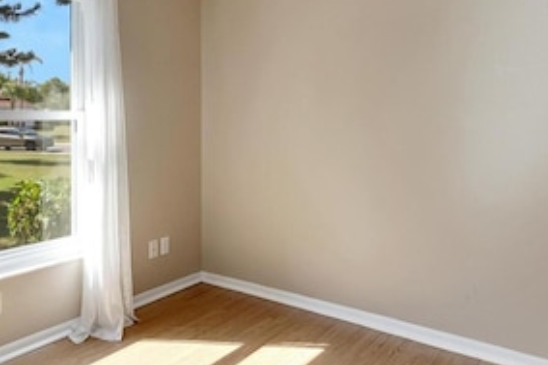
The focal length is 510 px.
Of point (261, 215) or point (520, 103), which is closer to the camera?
point (520, 103)

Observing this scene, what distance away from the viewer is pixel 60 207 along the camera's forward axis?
3.05 metres

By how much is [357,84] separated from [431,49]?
1.56ft

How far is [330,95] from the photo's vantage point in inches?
130

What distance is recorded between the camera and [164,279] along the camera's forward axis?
3.72m

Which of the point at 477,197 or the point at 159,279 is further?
the point at 159,279

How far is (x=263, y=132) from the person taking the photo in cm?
362

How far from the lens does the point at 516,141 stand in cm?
277

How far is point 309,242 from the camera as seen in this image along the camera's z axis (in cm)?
353

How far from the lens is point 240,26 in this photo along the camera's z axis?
3.59m

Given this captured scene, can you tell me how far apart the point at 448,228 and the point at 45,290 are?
2.28m

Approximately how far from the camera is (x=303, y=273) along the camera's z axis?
3.59m

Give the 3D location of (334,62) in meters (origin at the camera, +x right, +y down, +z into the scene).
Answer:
(0.37, -0.78, 3.25)

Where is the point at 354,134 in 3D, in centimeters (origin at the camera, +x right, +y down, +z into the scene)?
(48, -32, 326)

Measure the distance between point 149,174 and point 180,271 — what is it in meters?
0.81

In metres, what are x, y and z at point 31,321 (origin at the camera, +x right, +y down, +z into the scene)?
(-1.36, 0.76, 2.84)

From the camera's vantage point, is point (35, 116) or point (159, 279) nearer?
point (35, 116)

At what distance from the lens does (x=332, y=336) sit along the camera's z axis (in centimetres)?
320

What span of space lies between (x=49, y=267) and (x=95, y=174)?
0.58m

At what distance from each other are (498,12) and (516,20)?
0.31 ft

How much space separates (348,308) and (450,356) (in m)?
0.64
